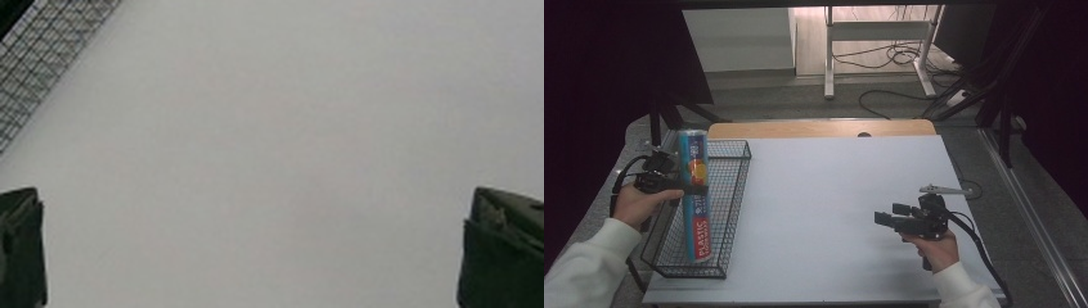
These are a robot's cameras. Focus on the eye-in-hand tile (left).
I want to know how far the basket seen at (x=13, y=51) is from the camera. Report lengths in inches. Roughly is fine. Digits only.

20

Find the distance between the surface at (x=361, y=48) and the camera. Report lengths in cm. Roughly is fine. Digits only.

31

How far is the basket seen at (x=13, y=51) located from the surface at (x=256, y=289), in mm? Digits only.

390

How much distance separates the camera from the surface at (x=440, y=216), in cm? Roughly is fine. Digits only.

23

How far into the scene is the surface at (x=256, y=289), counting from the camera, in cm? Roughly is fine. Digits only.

24

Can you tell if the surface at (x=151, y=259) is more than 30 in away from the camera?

No

